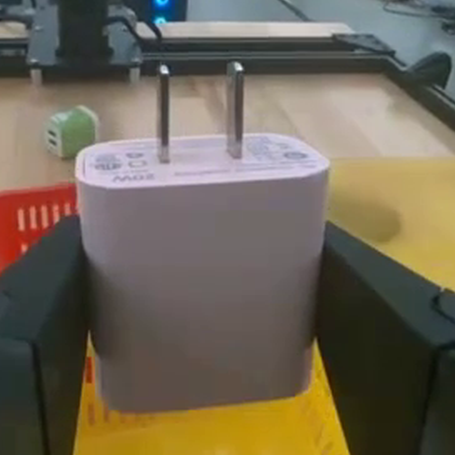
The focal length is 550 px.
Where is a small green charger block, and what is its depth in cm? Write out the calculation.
Pixel: (70, 135)
Edge pixels: (45, 131), (97, 131)
Size in the image = 97 - 45 = 52 px
Actual size ≈ 4.4 cm
Depth = focal length * actual size / size in the image = 550 * 4.4 / 52 = 46.5 cm
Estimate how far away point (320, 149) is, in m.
0.51
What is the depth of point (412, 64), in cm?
63.6
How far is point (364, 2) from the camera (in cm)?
369.4
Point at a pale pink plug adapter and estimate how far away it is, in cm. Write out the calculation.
Pixel: (200, 204)
Edge pixels: (83, 245), (322, 226)
Size in the image = sqrt((322 - 83)^2 + (245 - 226)^2) = 240 px
Actual size ≈ 3.9 cm
Depth = focal length * actual size / size in the image = 550 * 3.9 / 240 = 8.9 cm
